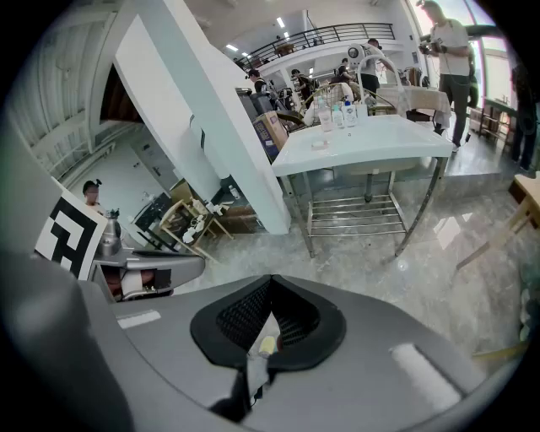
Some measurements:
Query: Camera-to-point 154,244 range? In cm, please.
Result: ~184.8 centimeters
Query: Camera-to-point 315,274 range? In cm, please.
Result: ~89.4 centimeters
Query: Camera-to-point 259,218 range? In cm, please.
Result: ~120.0 centimeters
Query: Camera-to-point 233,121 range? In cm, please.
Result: ~61.6 centimeters
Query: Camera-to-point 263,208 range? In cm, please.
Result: ~108.5 centimeters
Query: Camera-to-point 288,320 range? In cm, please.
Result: ~8.1 centimeters
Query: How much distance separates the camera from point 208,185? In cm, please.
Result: ~156.0 centimeters
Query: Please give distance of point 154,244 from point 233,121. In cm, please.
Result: ~253.3 centimeters
